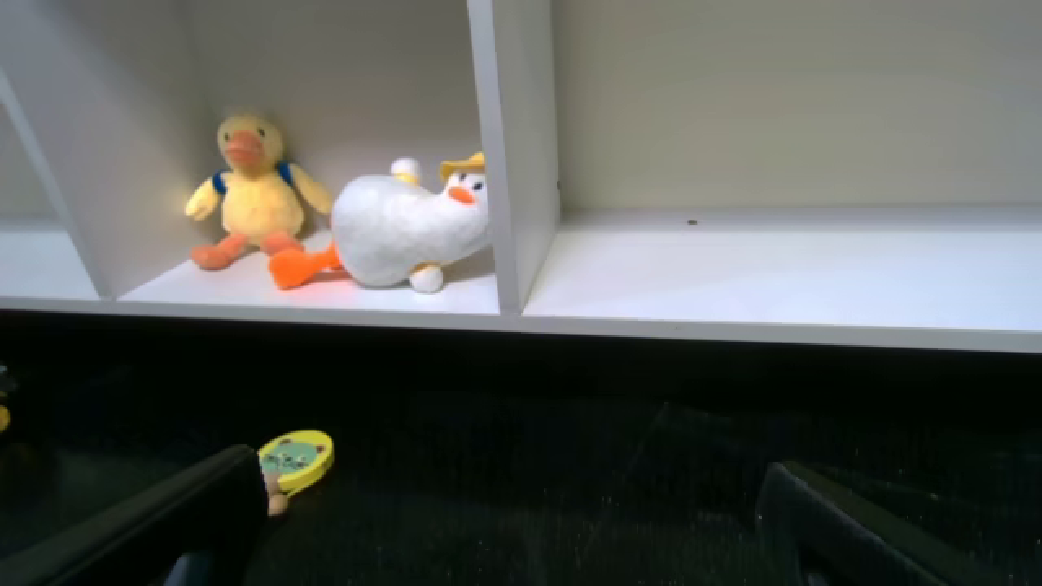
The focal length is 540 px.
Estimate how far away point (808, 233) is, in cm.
38.8
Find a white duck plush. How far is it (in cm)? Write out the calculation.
Position in the image: (407, 228)
Opposite edges: (375, 176), (382, 285)
Apparent size = sqrt((382 - 375)^2 + (285 - 176)^2) = 109 px
True size: about 7.1 cm
Distance from the camera = focal length * true size / apparent size = 540 * 7.1 / 109 = 35.2 cm
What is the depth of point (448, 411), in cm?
38.2
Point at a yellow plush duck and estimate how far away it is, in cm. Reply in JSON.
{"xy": [262, 209], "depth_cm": 43.6}
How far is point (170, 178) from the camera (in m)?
0.435
